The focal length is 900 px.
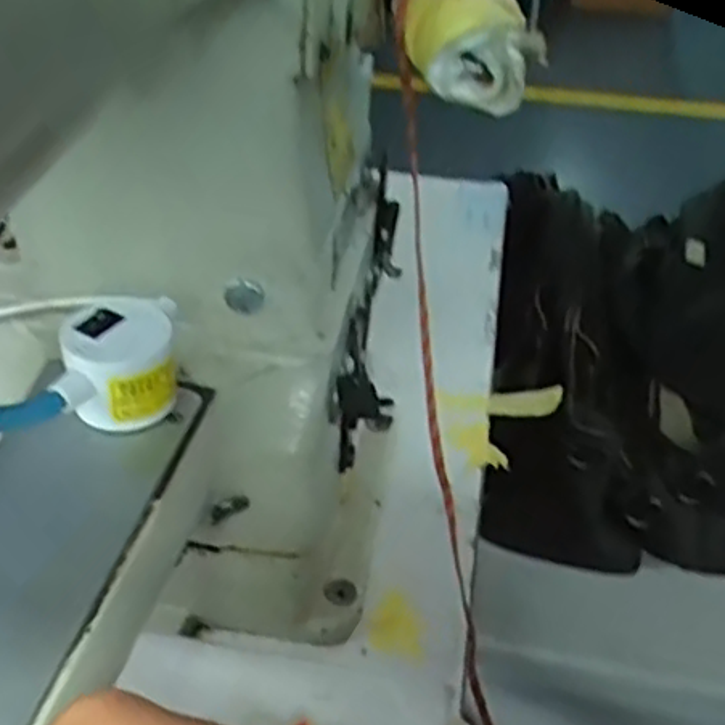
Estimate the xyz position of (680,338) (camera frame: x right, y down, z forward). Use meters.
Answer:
(0.218, -0.016, 0.615)

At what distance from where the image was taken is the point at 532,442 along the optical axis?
22.94 inches

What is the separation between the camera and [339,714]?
0.369 m

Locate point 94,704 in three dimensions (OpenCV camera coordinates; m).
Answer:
(-0.055, 0.071, 0.183)

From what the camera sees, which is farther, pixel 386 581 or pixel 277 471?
pixel 386 581

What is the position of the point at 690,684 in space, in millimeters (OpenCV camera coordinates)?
(238, 234, 651)

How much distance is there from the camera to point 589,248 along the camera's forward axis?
613 millimetres

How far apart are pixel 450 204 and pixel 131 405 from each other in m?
0.448

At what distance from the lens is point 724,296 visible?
2.190 ft

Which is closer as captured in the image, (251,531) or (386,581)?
(251,531)

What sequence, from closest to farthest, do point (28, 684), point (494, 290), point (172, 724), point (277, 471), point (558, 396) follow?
point (172, 724)
point (28, 684)
point (277, 471)
point (558, 396)
point (494, 290)

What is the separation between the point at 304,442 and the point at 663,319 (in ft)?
1.161

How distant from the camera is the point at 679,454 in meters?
0.637

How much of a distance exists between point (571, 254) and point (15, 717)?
481 millimetres

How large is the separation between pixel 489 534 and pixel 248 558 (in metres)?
0.371

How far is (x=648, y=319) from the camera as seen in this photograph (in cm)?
62.6

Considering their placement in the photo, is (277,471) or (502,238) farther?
(502,238)

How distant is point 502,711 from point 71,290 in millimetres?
515

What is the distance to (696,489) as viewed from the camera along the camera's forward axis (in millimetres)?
642

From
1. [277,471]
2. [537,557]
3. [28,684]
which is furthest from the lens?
[537,557]

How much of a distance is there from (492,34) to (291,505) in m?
0.203

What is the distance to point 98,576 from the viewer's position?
26.1 cm

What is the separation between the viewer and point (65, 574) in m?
0.258
